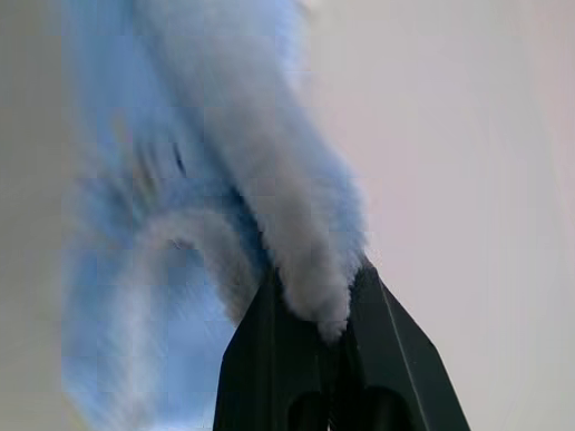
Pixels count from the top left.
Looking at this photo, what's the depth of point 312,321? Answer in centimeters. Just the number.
6.7
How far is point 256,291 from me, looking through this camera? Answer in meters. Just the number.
0.071
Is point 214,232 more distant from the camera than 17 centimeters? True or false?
False.
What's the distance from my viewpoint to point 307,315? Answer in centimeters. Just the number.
6.7
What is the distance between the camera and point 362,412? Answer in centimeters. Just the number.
6.1
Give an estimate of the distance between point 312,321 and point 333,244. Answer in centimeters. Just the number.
1.3
